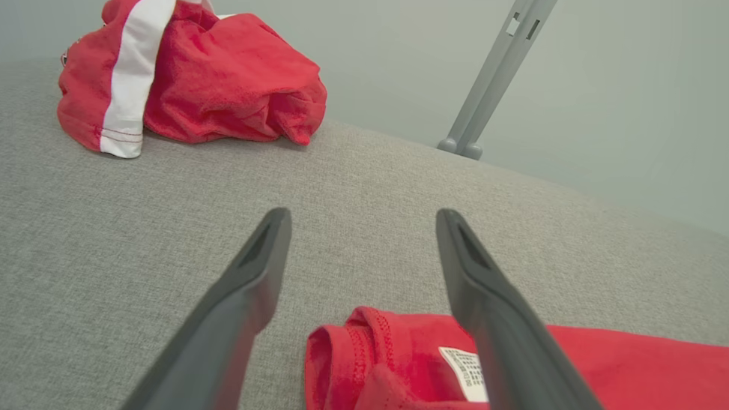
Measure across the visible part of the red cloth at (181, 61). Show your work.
True span ≈ 17.5 cm
Edges: (63, 70), (300, 54)
Span in pixels = √((300 - 63)² + (70 - 54)²) = 238 px
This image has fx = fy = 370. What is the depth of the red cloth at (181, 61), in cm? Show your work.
Depth = focal length · true span / span in pixels = 370 · 17.5 / 238 = 27.2 cm
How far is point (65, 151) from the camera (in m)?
0.246
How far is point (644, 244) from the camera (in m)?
0.383
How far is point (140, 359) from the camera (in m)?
0.163
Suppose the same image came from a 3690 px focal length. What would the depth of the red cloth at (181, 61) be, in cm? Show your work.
Depth = focal length · true span / span in pixels = 3690 · 17.5 / 238 = 271.3 cm
